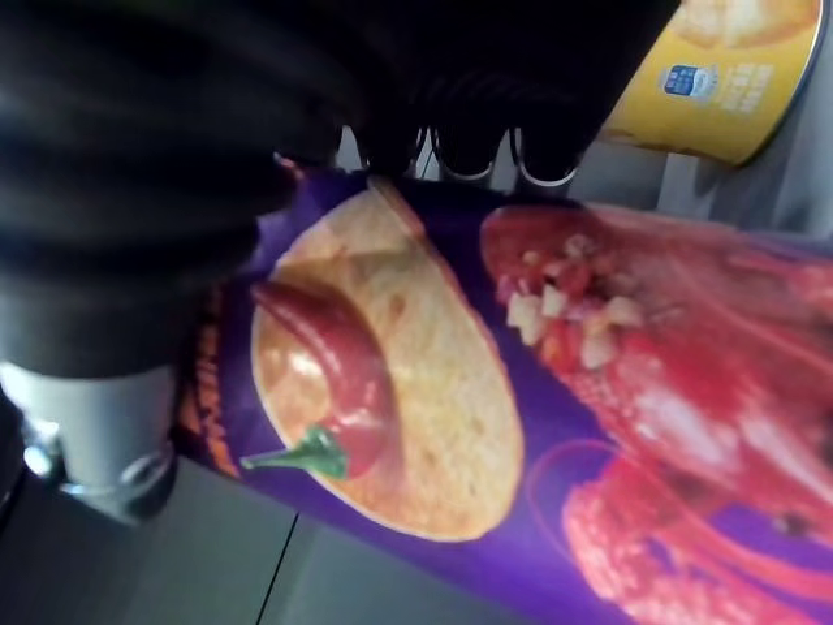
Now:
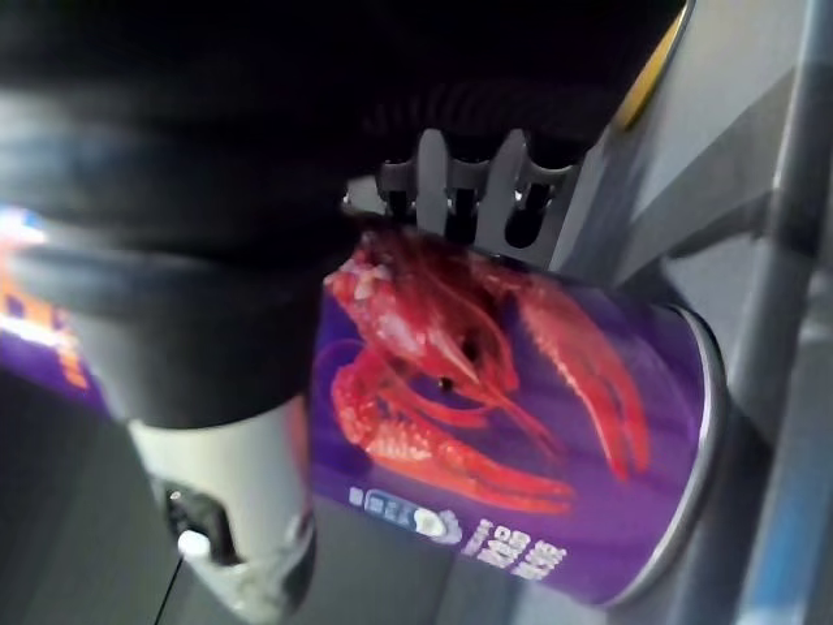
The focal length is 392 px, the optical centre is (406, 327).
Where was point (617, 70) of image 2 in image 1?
on the gripper
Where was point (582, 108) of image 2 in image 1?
on the gripper
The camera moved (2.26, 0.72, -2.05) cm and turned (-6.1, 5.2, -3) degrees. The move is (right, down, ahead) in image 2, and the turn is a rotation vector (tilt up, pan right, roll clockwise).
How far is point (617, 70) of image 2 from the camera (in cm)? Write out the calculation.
In image 1: it moves with the camera, so can't triangulate
Depth ~ 6.1 cm
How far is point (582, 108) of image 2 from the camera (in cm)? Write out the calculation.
In image 1: it moves with the camera, so can't triangulate
Depth ~ 6.8 cm
